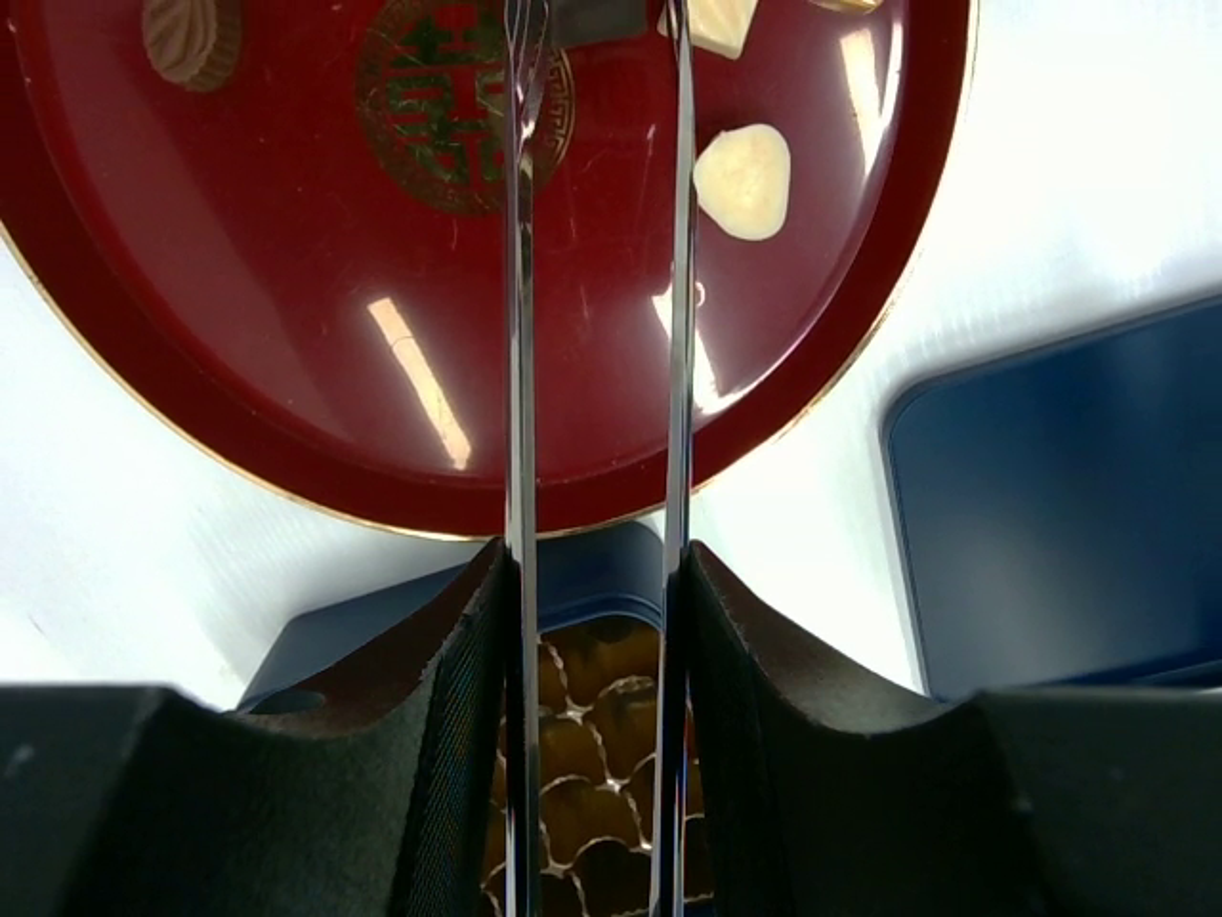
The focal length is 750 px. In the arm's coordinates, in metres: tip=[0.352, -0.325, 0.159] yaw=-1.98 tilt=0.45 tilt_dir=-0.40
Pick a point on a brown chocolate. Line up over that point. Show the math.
Brown chocolate: pixel (189, 35)
Where the gripper would land: (600, 358)
Offset right in the image ≈ -0.121 m
Offset up in the image ≈ 0.103 m
Image right, in the arm's axes = (cos(yaw), sin(yaw)) = (cos(-1.98), sin(-1.98)) = (-0.398, -0.917)
Image up, in the arm's axes = (-sin(yaw), cos(yaw)) = (0.917, -0.398)
Move = offset right × image right + offset up × image up = -0.121 × (-0.398, -0.917) + 0.103 × (0.917, -0.398) = (0.143, 0.070) m
Goal = tip + move = (0.352, -0.325) + (0.143, 0.070) = (0.495, -0.255) m
Length of the move = √(0.143² + 0.070²) = 0.159 m
Lined up to begin with (within 0.02 m)? 0.159 ≥ 0.02, so no
